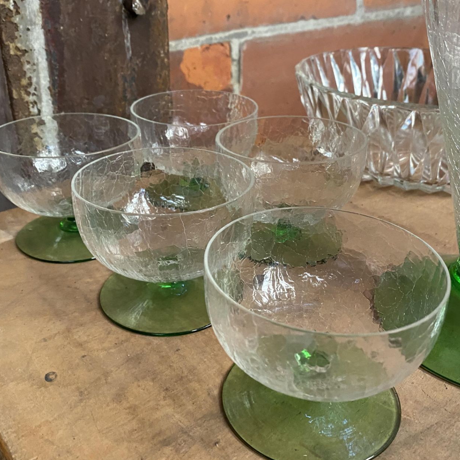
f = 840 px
- How far into the scene is the green glass foot at (309, 425), counting from the camera?
- 32.8 cm.
- distance from camera to point (432, 226)?
- 46.9 cm.
- I'd like to know which is nearer the camera: point (35, 135) or point (253, 432).
- Point (253, 432).
- Along the viewing direction, how far away is point (103, 385)?
- 34.5 cm.
- Please give distance of point (35, 135) from the green glass foot at (309, 425).
- 24.8 cm.
- distance point (103, 385) and point (432, 226)
- 21.5 cm.
